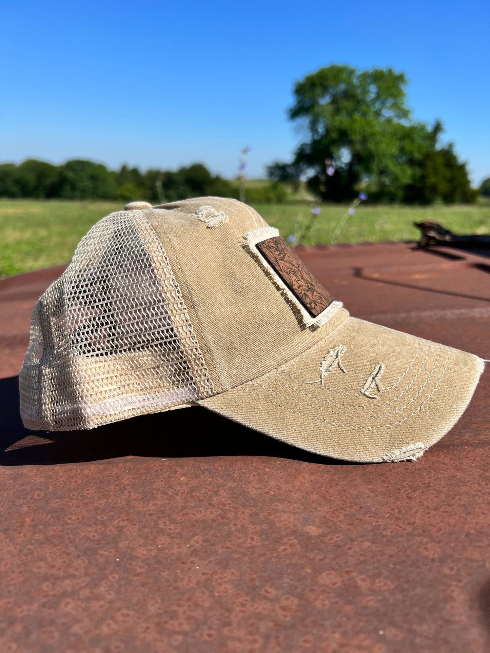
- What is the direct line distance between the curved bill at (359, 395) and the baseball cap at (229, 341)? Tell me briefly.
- Roughly 8.0 centimetres.
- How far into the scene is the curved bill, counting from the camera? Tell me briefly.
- 45.4 centimetres or so.
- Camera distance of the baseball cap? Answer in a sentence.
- The baseball cap sits about 45.7 centimetres away.
